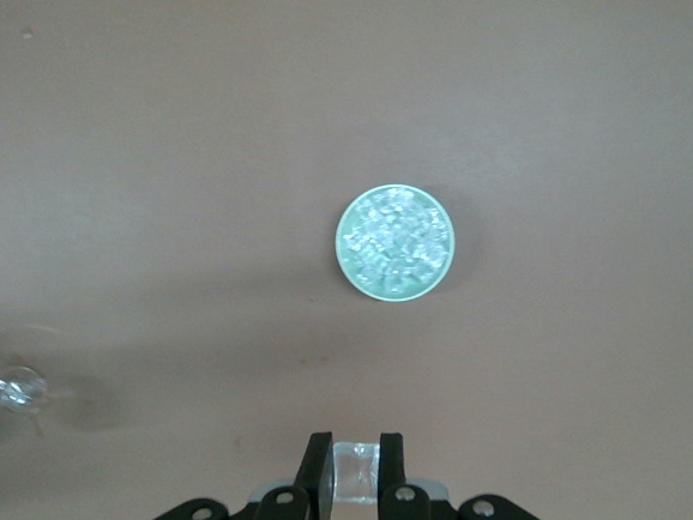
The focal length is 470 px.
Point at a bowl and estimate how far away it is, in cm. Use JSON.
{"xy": [342, 245], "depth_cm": 54.2}
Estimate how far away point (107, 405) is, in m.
0.633
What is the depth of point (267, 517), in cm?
10.9
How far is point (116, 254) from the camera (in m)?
0.594
